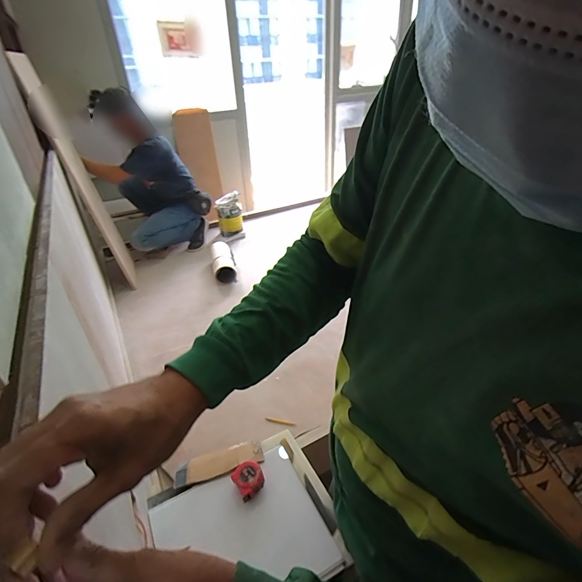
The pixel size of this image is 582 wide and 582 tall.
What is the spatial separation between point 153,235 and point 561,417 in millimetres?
2255

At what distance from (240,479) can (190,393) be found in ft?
1.868

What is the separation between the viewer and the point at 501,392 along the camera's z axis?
208 mm

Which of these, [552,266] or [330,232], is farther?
[330,232]

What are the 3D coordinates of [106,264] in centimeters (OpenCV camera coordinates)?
(-121.2, -17.6, 235.6)

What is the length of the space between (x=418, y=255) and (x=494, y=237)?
0.064 metres

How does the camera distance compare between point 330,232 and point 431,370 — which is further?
point 330,232

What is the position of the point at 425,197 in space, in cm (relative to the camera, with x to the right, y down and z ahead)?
(9.6, -6.8, 25.8)

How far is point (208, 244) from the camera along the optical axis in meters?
2.434

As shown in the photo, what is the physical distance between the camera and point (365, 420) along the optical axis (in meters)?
0.346

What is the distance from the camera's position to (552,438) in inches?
7.26

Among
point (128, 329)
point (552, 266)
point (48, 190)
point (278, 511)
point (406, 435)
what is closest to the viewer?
point (552, 266)

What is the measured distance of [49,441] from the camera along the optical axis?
0.236 meters

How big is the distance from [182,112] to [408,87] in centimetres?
255.5

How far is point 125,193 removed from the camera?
2448mm

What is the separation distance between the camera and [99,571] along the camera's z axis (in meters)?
0.248

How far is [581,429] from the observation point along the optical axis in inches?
6.83

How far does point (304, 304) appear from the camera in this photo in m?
0.402

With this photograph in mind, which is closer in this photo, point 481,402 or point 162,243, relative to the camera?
point 481,402

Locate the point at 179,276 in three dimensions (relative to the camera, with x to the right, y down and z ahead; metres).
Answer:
(-0.633, -0.082, 2.042)

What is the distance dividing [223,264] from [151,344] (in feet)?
1.930

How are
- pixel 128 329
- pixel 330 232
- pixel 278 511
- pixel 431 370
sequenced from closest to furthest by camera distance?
1. pixel 431 370
2. pixel 330 232
3. pixel 278 511
4. pixel 128 329

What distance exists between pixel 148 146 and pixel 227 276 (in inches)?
33.79
